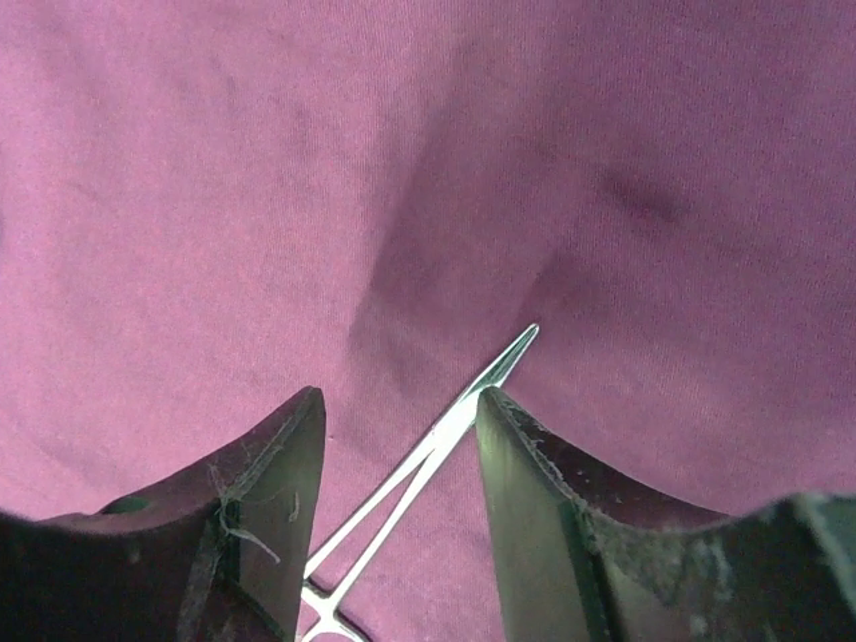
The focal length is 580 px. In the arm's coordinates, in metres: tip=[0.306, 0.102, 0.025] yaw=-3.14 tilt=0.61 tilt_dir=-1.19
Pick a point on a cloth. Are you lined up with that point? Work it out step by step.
Cloth: at (316, 187)
Spot straight below the gripper: (417, 370)
Gap right in the image ≈ -0.028 m
Gap up in the image ≈ 0.051 m
Image right, in the arm's axes = (cos(yaw), sin(yaw)) = (cos(-3.14), sin(-3.14)) = (-1.000, -0.002)
Image up, in the arm's axes = (-sin(yaw), cos(yaw)) = (0.002, -1.000)
Move = gap right × image right + gap up × image up = -0.028 × (-1.000, -0.002) + 0.051 × (0.002, -1.000) = (0.028, -0.051) m
New position = tip + move = (0.306, 0.102) + (0.028, -0.051) = (0.334, 0.051) m
Length of the move = √(0.028² + (-0.051)²) = 0.058 m
Lined up (within 0.02 m)? 0.058 ≥ 0.02, so no
